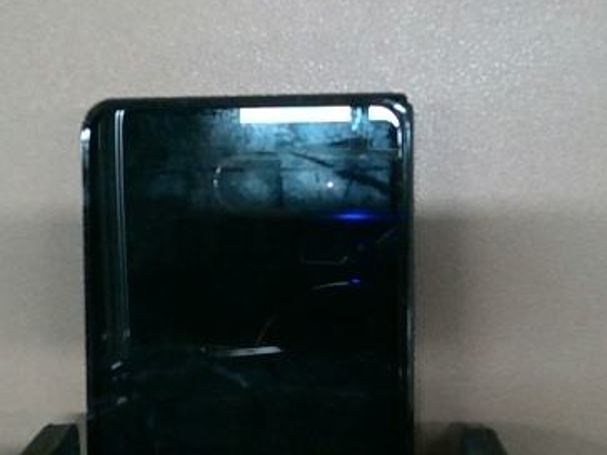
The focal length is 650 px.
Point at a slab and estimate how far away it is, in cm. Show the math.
Location: (249, 342)
Endpoints: (85, 344), (412, 341)
Apparent span = √((412 - 85)² + (344 - 341)²) = 327 px
Real span ≈ 6.7 cm
Distance = focal length · real span / apparent span = 650 · 6.7 / 327 = 13.3 cm
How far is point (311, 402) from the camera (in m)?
0.129
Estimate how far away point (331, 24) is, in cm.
13.9
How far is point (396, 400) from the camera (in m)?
0.128
